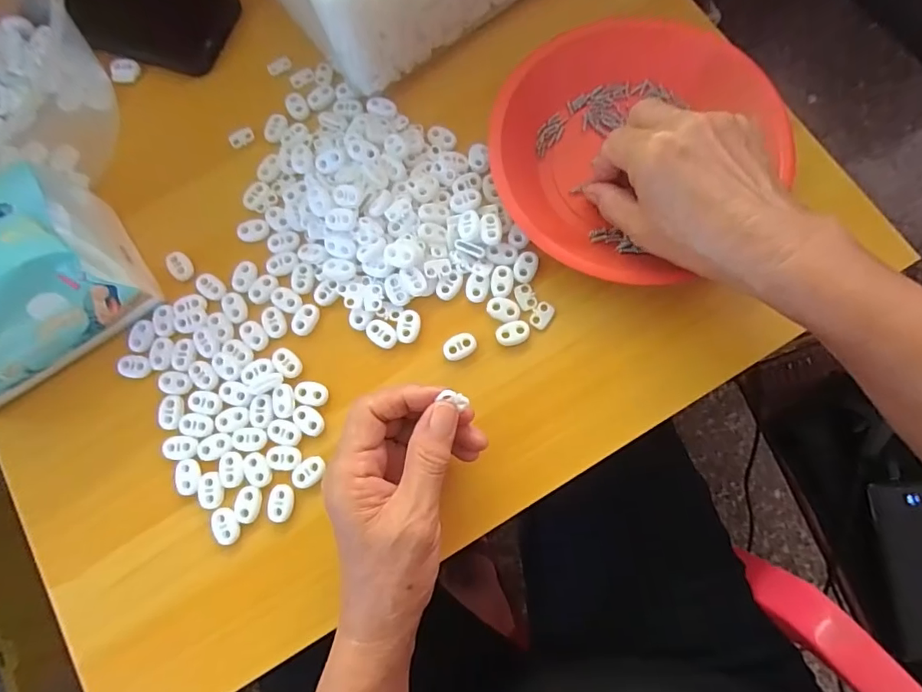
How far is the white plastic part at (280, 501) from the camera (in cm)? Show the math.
Edges: (281, 483), (281, 523)
True size: about 2.5 cm
Size in pixels = 523 - 483 = 40 px
Focal length: about 500 px
Distance from the camera = focal length * true size / size in pixels = 500 * 2.5 / 40 = 31.2 cm
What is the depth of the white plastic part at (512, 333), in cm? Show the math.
Edges: (495, 333), (530, 333)
True size: about 2.3 cm
Size in pixels = 530 - 495 = 35 px
Distance from the camera = focal length * true size / size in pixels = 500 * 2.3 / 35 = 32.9 cm
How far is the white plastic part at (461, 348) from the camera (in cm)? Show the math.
Edges: (442, 347), (477, 347)
True size: about 2.3 cm
Size in pixels = 477 - 442 = 35 px
Distance from the camera = focal length * true size / size in pixels = 500 * 2.3 / 35 = 32.9 cm
